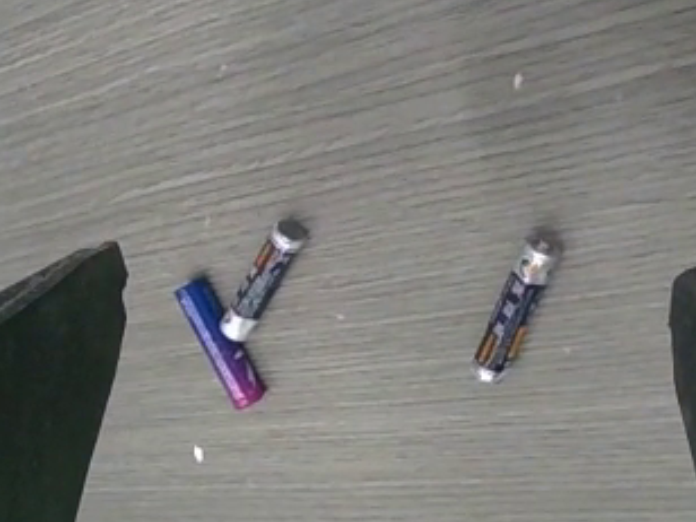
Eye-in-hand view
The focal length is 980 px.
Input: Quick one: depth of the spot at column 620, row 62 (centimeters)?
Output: 23.4 cm
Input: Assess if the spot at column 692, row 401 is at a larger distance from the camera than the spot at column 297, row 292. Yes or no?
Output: No
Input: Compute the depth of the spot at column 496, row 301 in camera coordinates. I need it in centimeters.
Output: 26.7 cm
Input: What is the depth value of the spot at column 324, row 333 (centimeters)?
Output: 30.3 cm
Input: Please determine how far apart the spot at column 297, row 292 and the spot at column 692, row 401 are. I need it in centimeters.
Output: 17.8 cm
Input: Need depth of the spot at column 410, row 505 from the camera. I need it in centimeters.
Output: 30.5 cm
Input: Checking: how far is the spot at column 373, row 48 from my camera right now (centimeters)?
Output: 26.7 cm
